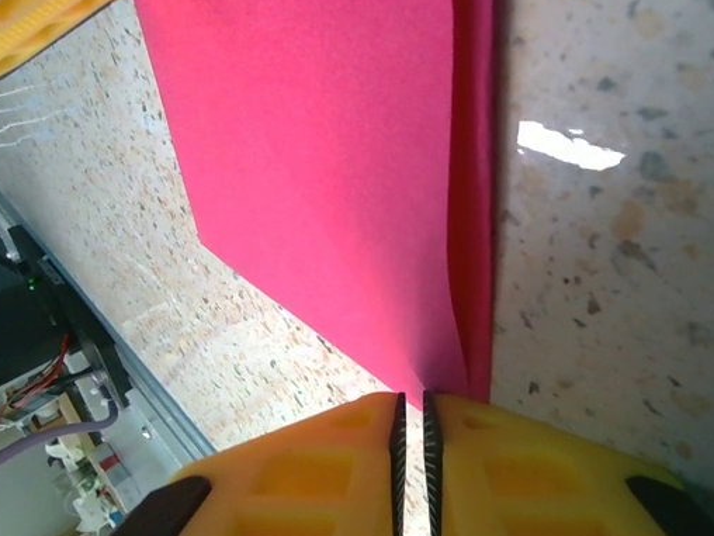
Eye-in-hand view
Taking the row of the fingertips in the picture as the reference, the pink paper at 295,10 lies above it.
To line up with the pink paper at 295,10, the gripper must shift left.
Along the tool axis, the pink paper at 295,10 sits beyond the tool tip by 13 millimetres.
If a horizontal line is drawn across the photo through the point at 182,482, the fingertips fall above it.
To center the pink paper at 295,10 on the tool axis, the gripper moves 17 millimetres left and 64 millimetres up.
